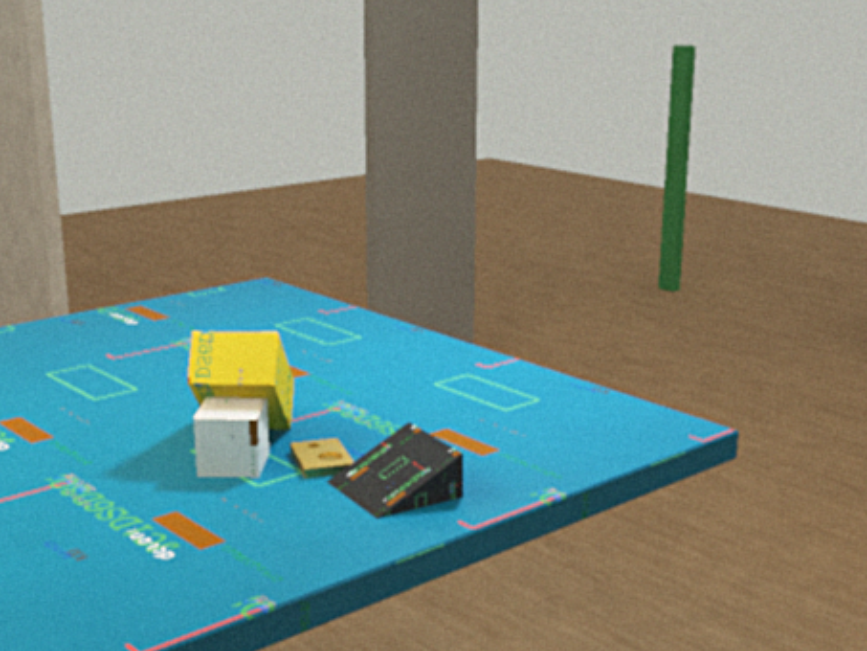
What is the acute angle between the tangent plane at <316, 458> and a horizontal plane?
5°.
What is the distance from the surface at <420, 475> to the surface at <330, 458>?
11.4 centimetres.
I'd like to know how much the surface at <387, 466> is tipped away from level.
26°.
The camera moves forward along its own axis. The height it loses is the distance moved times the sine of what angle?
16°.
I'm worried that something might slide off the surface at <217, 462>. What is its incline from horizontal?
90°.
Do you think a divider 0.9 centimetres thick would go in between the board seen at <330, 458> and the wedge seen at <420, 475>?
No.
